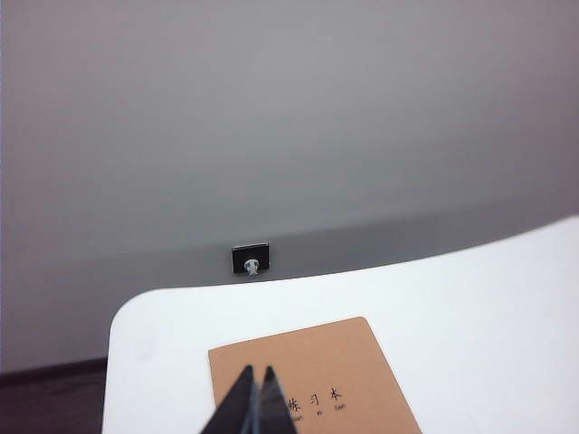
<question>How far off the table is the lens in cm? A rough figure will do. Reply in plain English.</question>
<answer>The camera is at 40 centimeters.</answer>
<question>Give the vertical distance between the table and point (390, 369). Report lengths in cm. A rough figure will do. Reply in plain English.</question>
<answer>It's 0 centimeters up.</answer>
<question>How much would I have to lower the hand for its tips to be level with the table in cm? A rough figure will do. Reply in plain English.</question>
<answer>The tips are 31 centimeters up.</answer>
